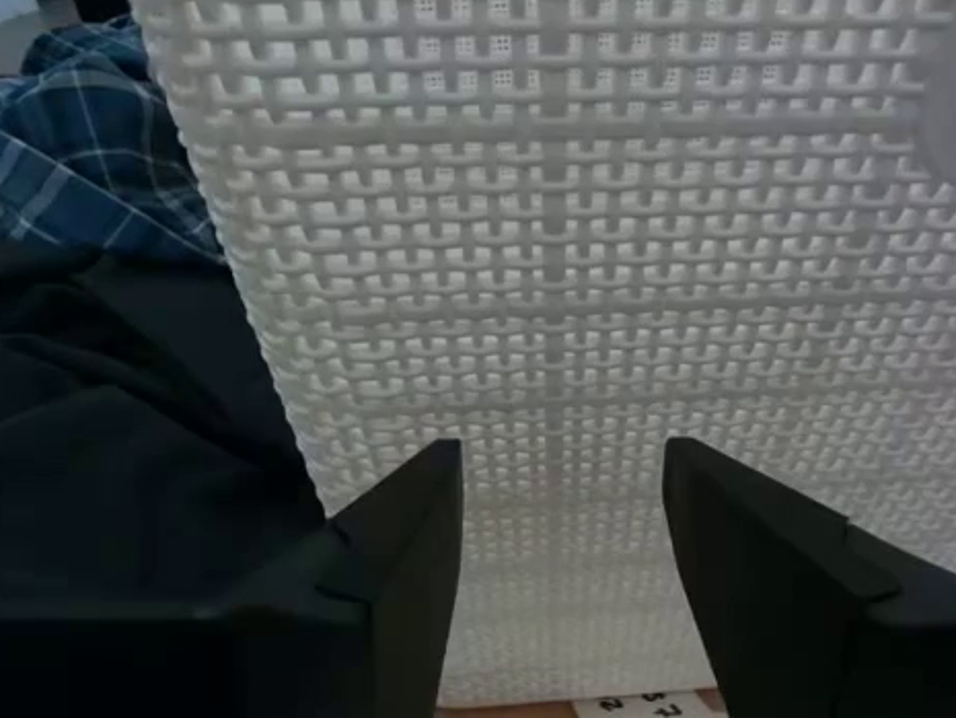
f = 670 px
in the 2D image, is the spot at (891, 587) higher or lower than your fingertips Lower.
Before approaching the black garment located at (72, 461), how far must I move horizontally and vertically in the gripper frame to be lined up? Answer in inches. Left: 4.9 in; down: 1.4 in.
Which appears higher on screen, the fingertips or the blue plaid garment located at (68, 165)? The blue plaid garment located at (68, 165).
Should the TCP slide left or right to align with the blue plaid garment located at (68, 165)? Left.
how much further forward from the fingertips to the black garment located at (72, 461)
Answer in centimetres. 6.0 cm.
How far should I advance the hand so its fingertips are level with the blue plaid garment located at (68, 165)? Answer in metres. 0.176 m.
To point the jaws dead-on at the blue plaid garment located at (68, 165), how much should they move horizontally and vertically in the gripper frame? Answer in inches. Left: 7.1 in; up: 1.3 in.
